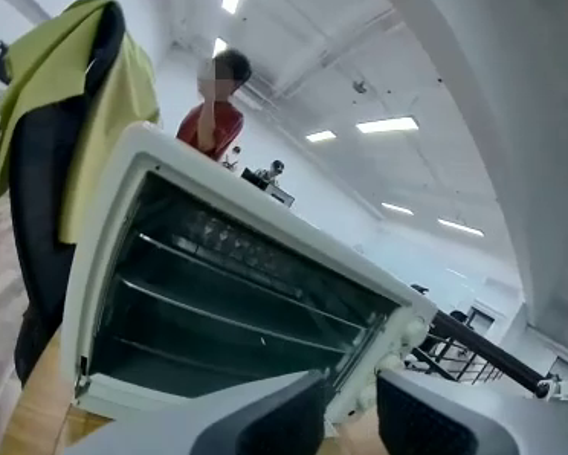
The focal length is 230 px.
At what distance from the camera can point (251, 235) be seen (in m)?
0.217

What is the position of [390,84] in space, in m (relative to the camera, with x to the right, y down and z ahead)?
(1.442, -2.221, 3.012)

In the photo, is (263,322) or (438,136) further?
(438,136)

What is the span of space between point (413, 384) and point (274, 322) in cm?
20.6

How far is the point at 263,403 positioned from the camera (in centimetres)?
6.6

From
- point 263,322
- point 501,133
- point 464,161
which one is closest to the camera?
point 263,322

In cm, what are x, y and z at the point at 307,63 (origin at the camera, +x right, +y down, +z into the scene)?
(25.1, -283.4, 367.6)

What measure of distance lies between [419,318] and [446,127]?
3816 mm

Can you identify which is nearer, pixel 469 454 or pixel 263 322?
pixel 469 454

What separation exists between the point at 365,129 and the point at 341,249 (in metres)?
3.926

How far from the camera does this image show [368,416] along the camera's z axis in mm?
356

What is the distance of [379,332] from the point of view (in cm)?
28.5

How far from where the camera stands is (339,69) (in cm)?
338.9

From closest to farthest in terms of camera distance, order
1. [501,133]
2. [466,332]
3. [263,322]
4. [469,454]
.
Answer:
[469,454], [263,322], [466,332], [501,133]

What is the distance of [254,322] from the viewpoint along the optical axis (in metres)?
0.249

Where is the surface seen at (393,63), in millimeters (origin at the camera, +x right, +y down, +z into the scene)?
(1312, -2312, 2634)

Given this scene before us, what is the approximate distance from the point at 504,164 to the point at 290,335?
1945mm

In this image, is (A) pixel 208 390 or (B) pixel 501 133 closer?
(A) pixel 208 390

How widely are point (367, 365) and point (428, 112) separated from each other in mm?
3850

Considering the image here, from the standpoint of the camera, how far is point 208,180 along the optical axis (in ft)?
0.592

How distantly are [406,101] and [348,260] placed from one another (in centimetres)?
389.9

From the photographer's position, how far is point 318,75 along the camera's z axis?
12.562 feet

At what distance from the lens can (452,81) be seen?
3.339 feet
